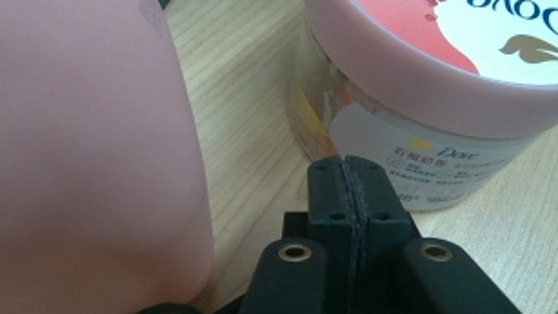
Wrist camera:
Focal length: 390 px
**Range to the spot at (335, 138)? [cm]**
Roughly 13.2 centimeters.

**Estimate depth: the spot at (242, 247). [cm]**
13.2 centimeters or so.

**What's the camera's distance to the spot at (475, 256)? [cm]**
Maybe 13.8 centimeters.

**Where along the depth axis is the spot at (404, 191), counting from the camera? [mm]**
It's roughly 133 millimeters from the lens.

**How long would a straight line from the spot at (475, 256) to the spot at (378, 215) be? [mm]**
I'd say 81 millimeters.

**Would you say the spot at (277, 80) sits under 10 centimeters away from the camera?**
no

